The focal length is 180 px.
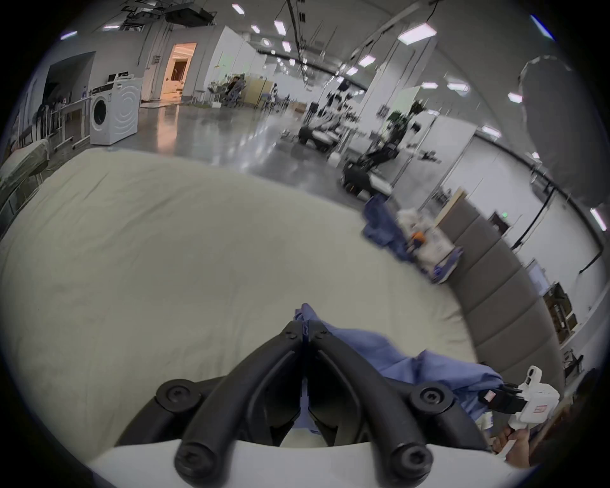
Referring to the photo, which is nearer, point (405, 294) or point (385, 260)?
point (405, 294)

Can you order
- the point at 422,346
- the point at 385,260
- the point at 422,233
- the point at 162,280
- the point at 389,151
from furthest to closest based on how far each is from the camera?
the point at 389,151 > the point at 422,233 > the point at 385,260 > the point at 422,346 > the point at 162,280

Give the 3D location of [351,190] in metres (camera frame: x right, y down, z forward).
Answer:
(0.595, -0.696, 2.209)

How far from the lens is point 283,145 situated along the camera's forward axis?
9.335ft

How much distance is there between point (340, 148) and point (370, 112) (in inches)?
81.86

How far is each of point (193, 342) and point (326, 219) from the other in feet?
1.73

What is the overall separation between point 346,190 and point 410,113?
1372 millimetres

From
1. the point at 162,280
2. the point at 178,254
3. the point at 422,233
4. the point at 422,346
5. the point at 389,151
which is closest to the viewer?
the point at 162,280

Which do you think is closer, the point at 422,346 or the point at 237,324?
the point at 237,324

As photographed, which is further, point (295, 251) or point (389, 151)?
point (389, 151)

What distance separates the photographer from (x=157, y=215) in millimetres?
335

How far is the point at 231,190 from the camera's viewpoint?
0.52 meters

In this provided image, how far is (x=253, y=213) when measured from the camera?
48.0cm

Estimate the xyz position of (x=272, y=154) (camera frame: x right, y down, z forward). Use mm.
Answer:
(-461, -1286, 2332)

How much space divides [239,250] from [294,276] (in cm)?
13.3

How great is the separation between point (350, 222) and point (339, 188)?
175.3 centimetres

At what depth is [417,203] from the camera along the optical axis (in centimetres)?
228.2

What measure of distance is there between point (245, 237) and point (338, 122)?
3.78 m

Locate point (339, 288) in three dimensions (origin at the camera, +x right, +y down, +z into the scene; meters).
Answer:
(0.081, 0.103, 0.415)

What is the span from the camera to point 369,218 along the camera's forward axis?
0.74 meters

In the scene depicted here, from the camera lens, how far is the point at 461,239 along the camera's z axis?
650 millimetres

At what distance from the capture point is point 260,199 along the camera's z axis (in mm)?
543

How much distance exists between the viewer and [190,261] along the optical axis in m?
0.30
